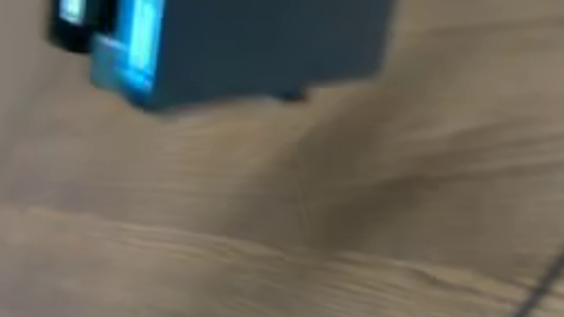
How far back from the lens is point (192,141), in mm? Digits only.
756
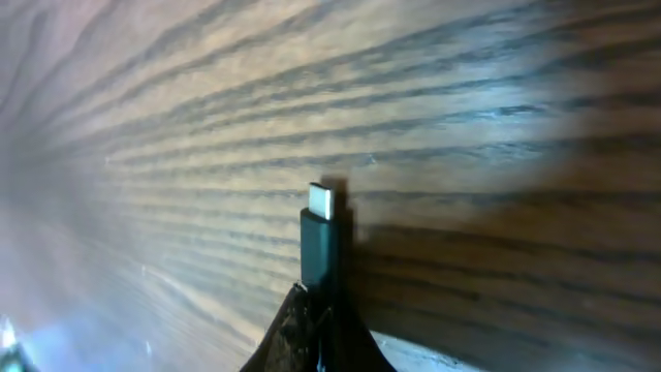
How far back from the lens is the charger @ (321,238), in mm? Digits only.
83
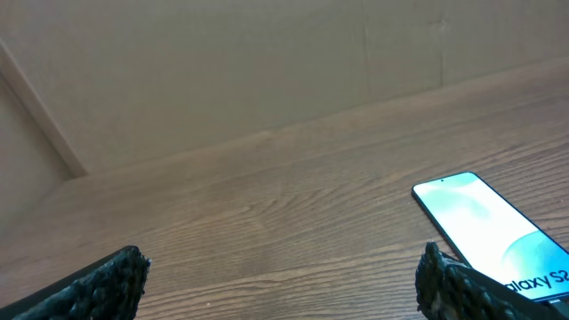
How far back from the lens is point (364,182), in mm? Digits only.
398
